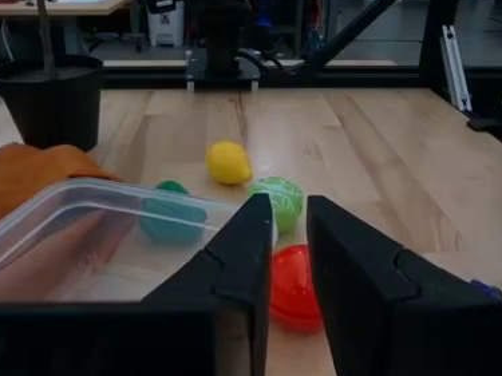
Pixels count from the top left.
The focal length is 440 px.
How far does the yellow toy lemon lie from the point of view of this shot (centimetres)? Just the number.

43.4

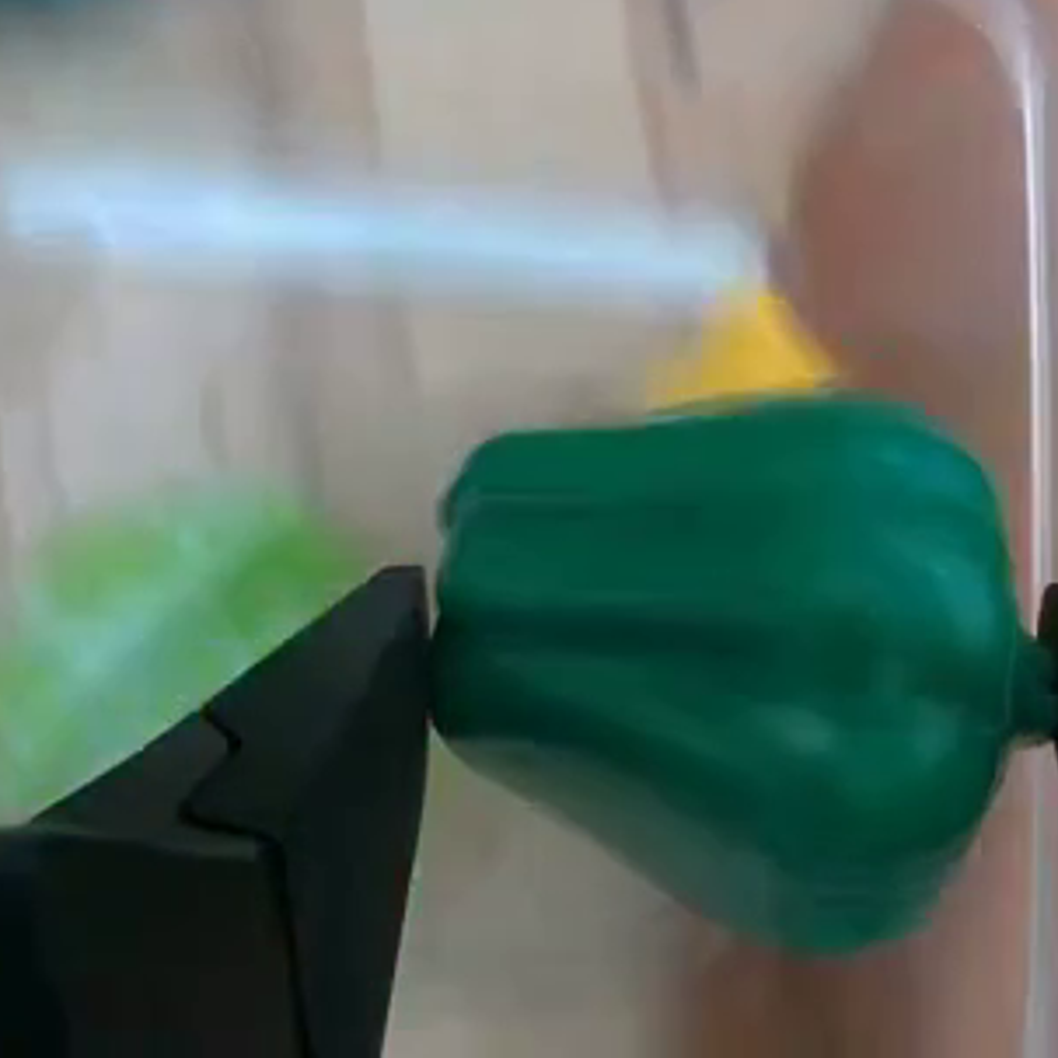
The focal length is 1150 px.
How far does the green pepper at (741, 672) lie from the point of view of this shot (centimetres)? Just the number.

9.3

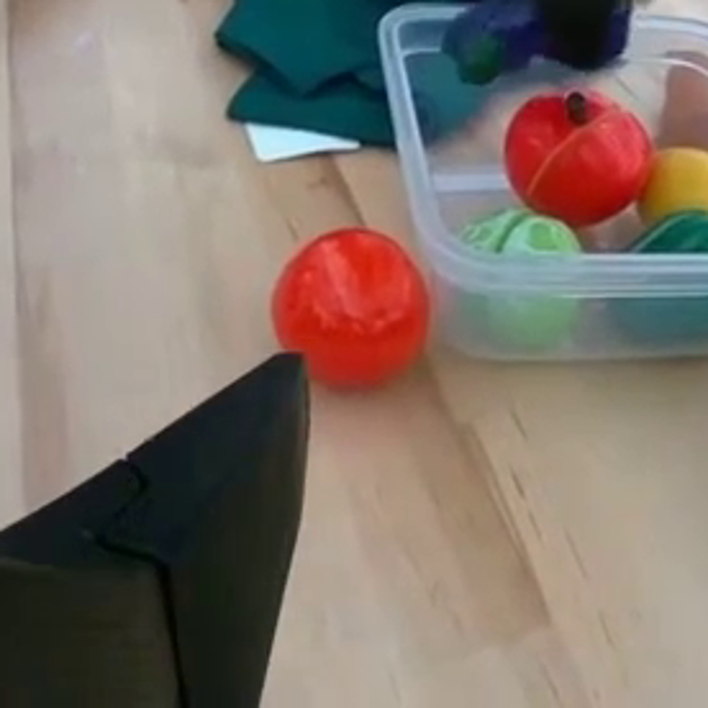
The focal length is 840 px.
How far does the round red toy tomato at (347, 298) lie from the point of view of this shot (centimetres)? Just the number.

27.5

